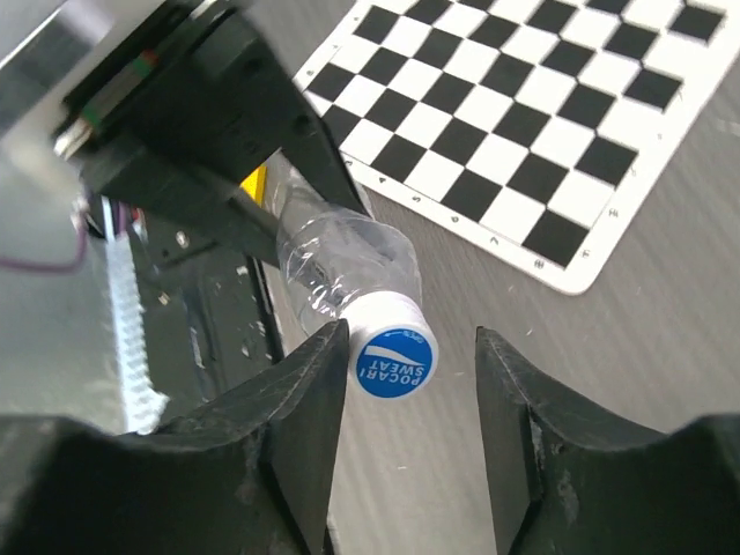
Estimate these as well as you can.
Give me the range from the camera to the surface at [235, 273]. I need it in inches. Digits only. 16.9
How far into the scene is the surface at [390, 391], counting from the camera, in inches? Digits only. 6.2
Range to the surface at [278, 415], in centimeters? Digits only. 8.2
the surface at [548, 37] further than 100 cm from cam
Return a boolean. False
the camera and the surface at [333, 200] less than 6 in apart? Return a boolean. False
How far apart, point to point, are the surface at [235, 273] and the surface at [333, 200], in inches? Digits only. 9.4
